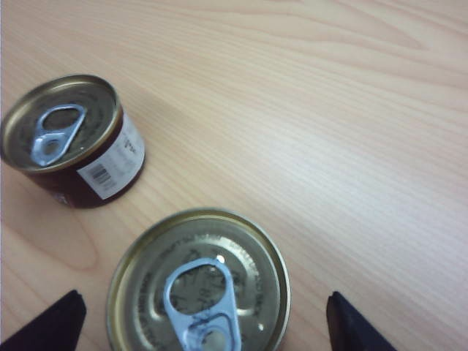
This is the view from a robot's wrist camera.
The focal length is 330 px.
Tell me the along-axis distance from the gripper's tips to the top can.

0.077 m

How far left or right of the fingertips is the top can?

left: 0.070 m

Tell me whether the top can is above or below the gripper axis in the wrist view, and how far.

up: 0.025 m

